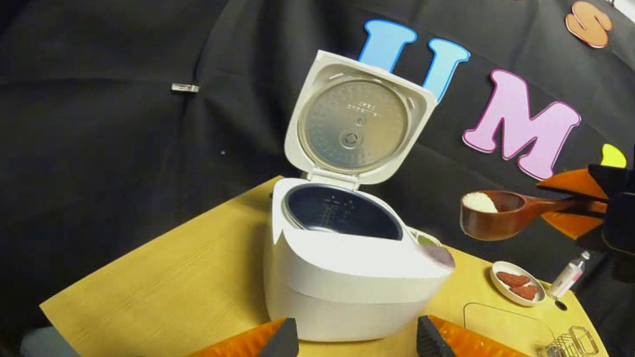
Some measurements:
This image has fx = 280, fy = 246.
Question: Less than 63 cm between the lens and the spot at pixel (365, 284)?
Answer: yes

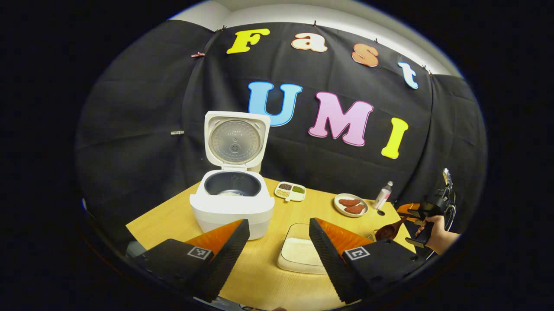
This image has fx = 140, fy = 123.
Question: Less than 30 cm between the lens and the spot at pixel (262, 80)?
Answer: no

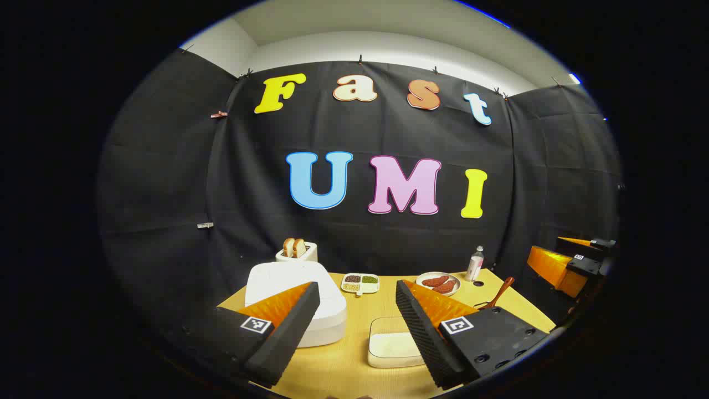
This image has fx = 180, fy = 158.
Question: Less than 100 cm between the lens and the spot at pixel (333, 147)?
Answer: yes

